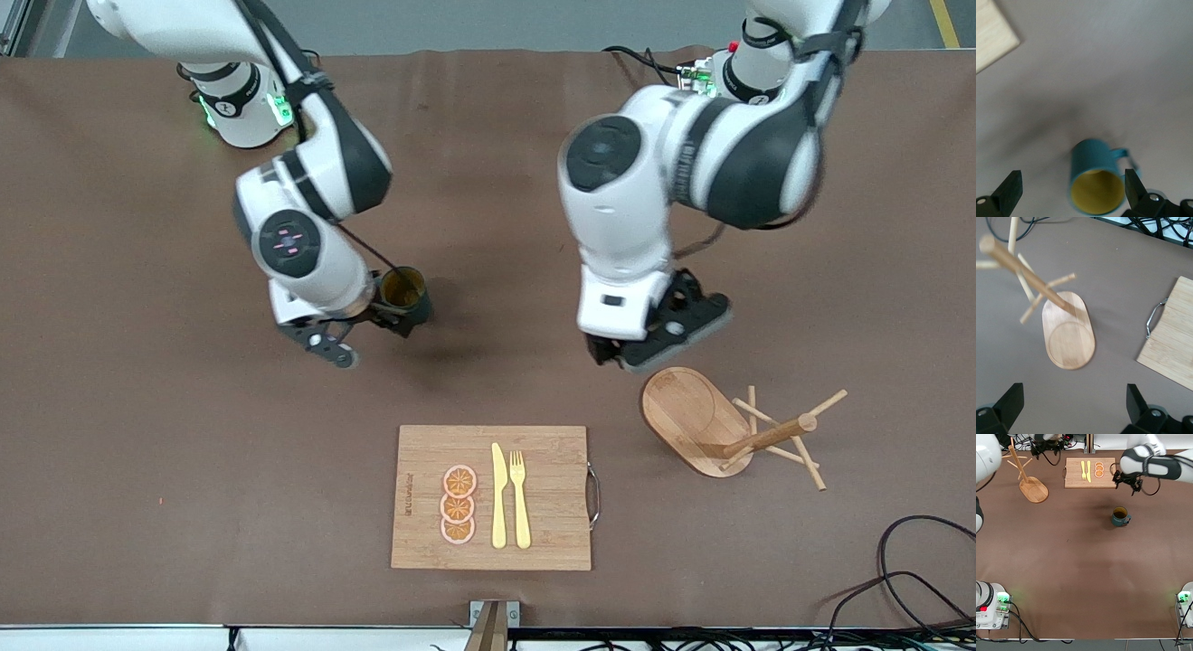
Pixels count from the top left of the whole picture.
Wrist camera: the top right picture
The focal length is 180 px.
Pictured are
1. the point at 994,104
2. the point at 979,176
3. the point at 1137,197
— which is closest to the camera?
the point at 1137,197

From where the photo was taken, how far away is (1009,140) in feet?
1.00

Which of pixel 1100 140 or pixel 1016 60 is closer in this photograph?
pixel 1016 60

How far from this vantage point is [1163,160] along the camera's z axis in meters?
0.33

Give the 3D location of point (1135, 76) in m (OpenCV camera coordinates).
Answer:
(0.084, -0.053, 0.286)

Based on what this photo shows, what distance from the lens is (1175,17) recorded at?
265 mm

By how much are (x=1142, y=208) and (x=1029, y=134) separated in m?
0.25

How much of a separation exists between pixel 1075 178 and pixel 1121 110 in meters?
0.14

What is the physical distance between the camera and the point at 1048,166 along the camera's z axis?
0.32 m

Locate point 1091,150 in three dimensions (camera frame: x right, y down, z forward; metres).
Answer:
(0.011, 0.064, 0.267)

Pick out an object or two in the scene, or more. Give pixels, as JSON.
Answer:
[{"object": "cup", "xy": [1097, 182]}]

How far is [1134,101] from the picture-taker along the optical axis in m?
0.30

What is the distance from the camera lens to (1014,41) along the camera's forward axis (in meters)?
0.25

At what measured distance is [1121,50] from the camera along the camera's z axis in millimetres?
275

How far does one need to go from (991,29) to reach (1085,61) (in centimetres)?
14.0

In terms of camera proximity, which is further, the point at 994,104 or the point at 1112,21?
the point at 994,104

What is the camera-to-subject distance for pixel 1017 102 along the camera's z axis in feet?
0.95

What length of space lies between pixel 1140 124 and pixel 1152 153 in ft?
0.21
